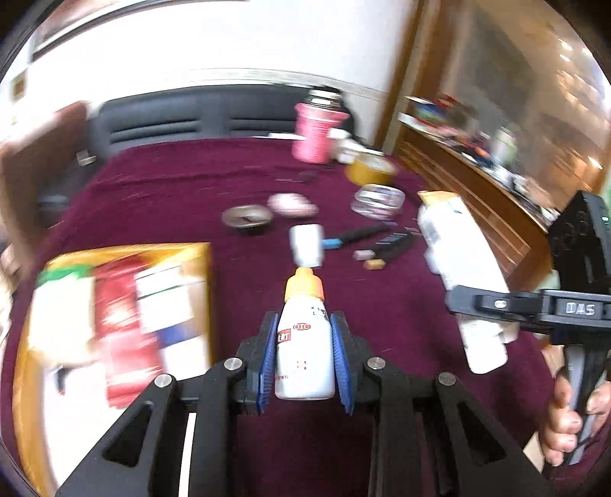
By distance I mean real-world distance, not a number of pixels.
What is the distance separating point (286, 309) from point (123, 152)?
71.1 cm

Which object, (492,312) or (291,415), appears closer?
(492,312)

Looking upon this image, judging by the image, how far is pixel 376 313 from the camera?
0.897 feet

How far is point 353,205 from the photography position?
1.460ft

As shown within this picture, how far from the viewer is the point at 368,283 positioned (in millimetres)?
306

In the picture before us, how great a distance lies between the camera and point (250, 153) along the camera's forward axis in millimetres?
538

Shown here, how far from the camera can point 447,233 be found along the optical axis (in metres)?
0.168

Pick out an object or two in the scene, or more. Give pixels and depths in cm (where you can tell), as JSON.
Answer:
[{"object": "clear round lidded tub", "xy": [378, 201]}, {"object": "dark shallow dish", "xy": [248, 218], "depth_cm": 33.9}, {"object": "maroon tablecloth", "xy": [172, 184], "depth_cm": 39.4}, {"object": "small white container", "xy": [307, 245], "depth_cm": 31.1}, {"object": "yellow box", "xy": [115, 344], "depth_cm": 15.3}, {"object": "pink ribbed tumbler", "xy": [317, 132], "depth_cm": 49.4}]

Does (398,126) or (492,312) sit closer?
(492,312)

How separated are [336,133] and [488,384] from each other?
0.673m

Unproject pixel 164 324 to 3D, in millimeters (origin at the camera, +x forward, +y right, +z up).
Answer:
(175, -125, -59)

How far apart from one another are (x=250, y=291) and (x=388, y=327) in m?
0.169

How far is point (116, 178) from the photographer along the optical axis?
38.0 centimetres

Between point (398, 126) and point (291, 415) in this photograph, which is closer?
point (291, 415)

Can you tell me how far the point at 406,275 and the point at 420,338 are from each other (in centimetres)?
10.9

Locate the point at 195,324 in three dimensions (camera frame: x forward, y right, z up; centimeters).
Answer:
(18.9, -9.8, -6.0)

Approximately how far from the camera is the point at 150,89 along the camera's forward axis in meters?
1.016

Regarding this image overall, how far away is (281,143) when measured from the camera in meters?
0.618
